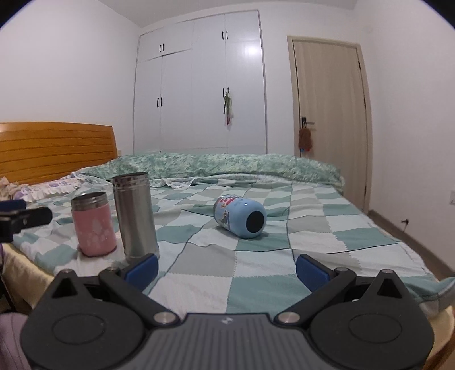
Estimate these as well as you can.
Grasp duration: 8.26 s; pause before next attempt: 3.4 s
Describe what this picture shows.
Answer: A bedroom with white walls, a tall white wardrobe and a door, seen across a bed on which a metal cup, a pinkish cup and a blue and white object lie, with black gripper fingers in the foreground.
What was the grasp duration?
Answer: 8.26 s
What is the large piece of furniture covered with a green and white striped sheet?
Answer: A bed
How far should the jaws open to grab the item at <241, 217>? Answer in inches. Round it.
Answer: 3
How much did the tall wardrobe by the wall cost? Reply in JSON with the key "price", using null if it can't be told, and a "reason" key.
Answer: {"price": null, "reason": "The photo does not show what the wardrobe cost."}
